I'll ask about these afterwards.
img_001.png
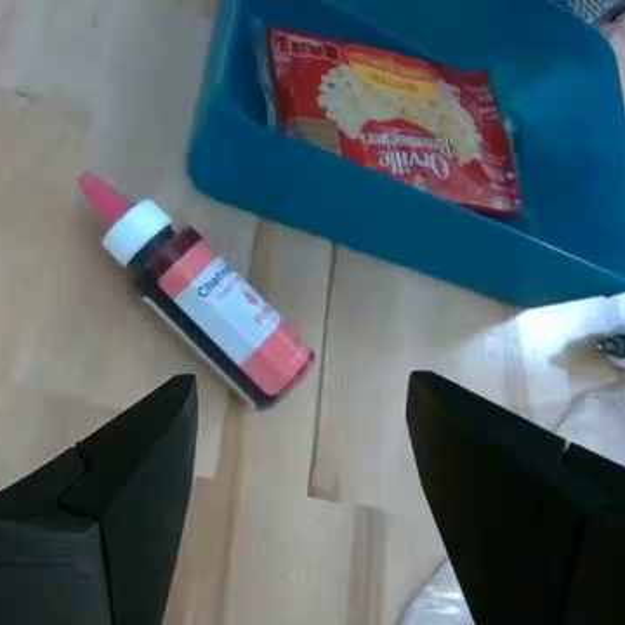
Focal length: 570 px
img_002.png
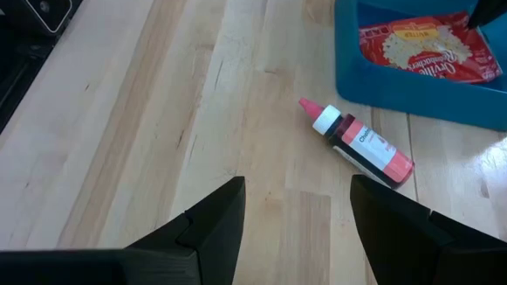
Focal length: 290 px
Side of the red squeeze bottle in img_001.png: left.
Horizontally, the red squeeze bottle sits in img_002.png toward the right.
